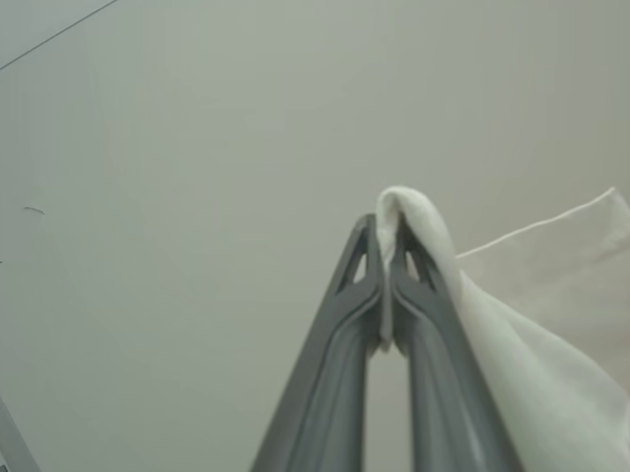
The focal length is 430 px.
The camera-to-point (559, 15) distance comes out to eleven inches.
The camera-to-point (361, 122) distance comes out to thirteen inches.
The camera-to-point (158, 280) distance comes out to fifteen inches.
